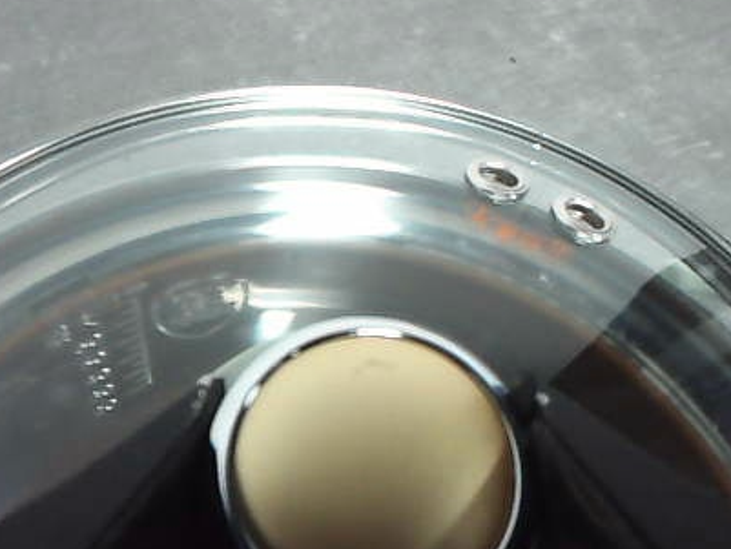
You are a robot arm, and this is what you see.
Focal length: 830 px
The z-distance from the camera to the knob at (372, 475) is 0.104 meters.
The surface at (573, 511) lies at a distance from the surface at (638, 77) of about 0.419 meters.
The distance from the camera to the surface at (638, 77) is 0.470 meters.
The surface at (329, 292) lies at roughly 0.174 meters from the camera.
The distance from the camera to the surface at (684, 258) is 0.182 meters.
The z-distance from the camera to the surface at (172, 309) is 0.170 meters.
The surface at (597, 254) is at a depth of 0.180 meters.
